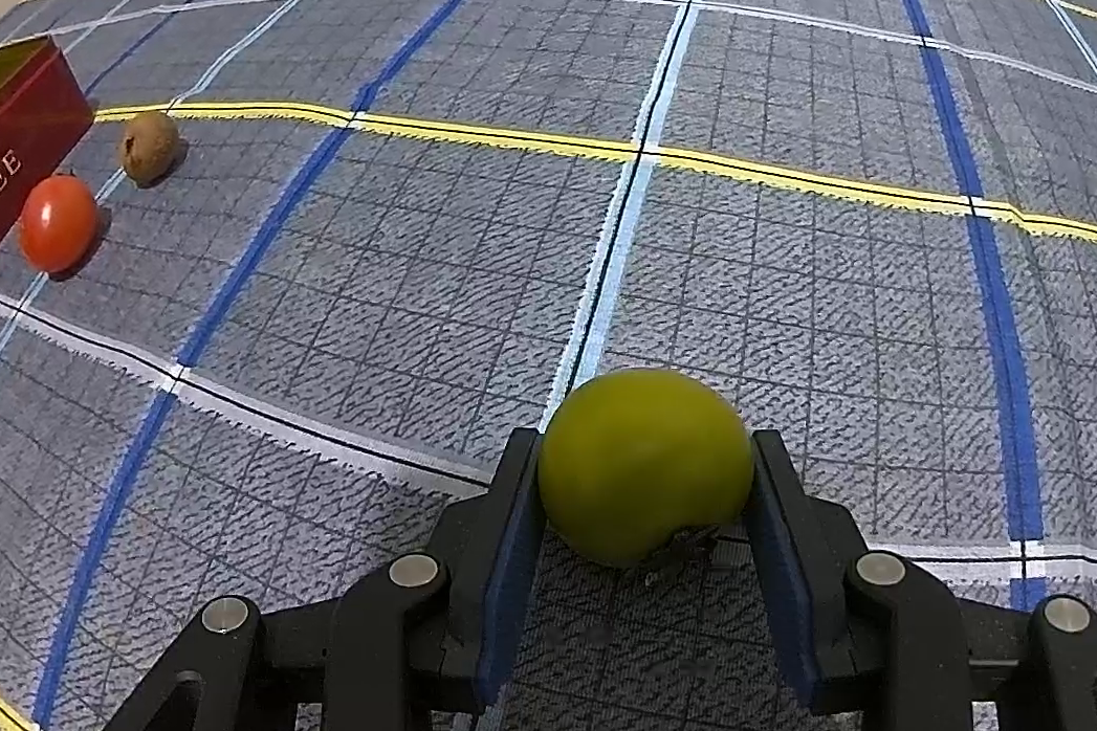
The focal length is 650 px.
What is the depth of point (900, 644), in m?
0.061
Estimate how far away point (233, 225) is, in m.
0.173
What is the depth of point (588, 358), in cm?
14.6
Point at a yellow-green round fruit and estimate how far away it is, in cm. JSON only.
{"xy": [643, 451], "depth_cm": 9.6}
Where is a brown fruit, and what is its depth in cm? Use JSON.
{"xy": [149, 149], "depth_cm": 17.9}
